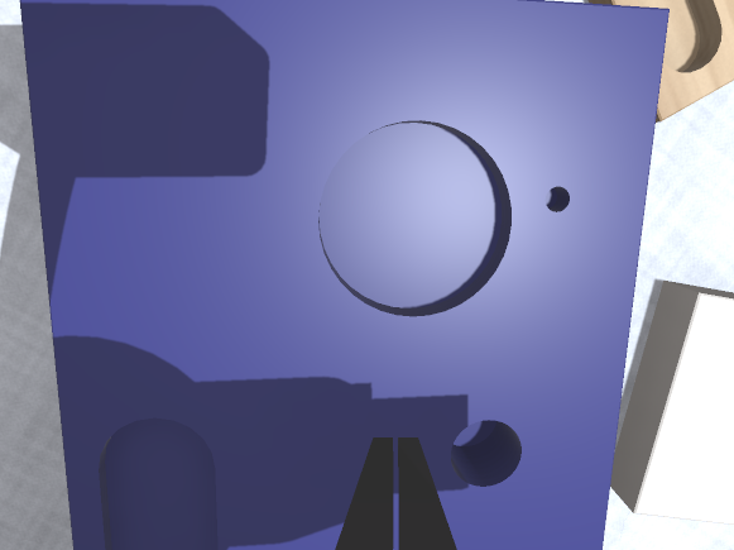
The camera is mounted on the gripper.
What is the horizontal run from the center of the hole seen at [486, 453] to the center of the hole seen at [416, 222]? 6.2 cm
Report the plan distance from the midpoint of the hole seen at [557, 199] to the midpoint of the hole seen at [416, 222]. 3.4 cm
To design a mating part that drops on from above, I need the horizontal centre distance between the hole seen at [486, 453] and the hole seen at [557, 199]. 6.6 cm
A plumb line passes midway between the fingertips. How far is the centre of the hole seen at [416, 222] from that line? 4.7 cm
